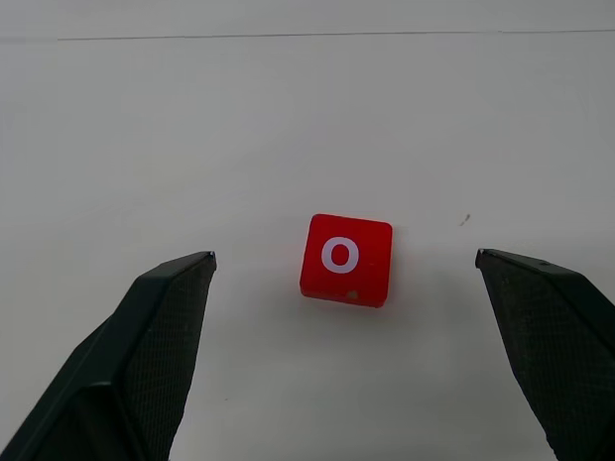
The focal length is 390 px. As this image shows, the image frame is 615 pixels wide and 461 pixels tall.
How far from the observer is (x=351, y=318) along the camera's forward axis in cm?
13.6

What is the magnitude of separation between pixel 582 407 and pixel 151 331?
0.072m

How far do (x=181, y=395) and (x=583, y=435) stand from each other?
71mm

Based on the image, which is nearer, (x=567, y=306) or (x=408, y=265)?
(x=567, y=306)

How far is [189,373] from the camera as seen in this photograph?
0.082 metres

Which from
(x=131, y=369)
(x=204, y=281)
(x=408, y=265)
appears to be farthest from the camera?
(x=408, y=265)

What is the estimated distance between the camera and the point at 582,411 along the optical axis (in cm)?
6.4

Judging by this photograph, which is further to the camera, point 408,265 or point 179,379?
point 408,265

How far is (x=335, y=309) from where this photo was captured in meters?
0.138

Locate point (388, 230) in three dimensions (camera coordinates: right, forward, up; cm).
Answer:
(2.8, 13.7, 0.0)

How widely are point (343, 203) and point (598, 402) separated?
0.108 m

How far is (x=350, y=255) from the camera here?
0.133 m

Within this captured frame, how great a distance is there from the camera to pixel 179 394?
7.6 cm

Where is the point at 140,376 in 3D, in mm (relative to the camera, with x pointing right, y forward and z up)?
(-26, 61, -23)

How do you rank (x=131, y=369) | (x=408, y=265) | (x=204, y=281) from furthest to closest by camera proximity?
(x=408, y=265) → (x=204, y=281) → (x=131, y=369)

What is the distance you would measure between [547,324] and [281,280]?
87mm

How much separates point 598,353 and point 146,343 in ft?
0.235

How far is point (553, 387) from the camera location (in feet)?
0.235

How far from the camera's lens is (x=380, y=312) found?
13.6 cm

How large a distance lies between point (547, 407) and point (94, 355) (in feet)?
0.263

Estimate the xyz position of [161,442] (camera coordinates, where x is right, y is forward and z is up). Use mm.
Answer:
(-25, 68, -37)

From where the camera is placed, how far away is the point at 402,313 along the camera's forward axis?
135mm

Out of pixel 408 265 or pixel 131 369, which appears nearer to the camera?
pixel 131 369
